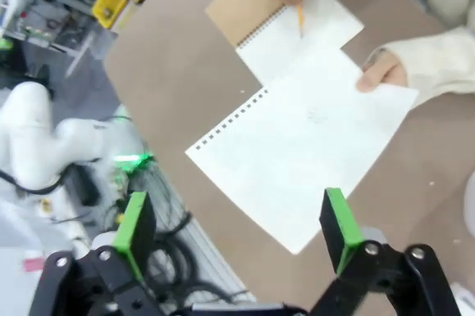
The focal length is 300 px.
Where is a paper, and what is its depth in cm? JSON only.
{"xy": [276, 46], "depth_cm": 54.2}
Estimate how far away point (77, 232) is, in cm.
86.6
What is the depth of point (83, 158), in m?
0.67
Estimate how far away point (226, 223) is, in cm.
54.8
